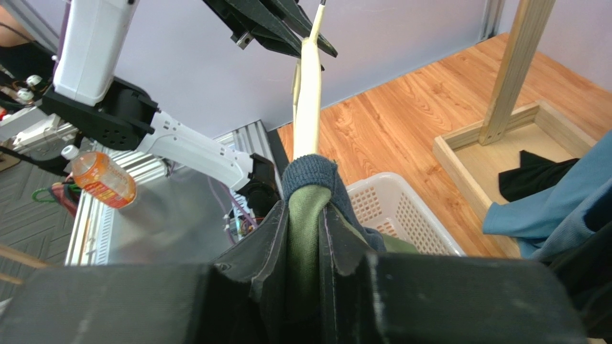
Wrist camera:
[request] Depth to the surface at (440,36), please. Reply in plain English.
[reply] Relative to the camera, the surface at (440,36) sits at a depth of 0.870 m.
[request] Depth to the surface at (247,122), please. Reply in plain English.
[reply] Relative to the camera, the surface at (247,122) sits at a depth of 0.909 m.
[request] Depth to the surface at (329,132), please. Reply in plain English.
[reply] Relative to the camera, the surface at (329,132) sits at a depth of 0.813 m.
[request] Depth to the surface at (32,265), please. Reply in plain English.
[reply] Relative to the camera, the surface at (32,265) sits at a depth of 1.542 m.
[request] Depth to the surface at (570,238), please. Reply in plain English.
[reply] Relative to the camera, the surface at (570,238) sits at a depth of 0.303 m.
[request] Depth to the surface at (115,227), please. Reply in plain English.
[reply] Relative to the camera, the surface at (115,227) sits at a depth of 0.816 m.
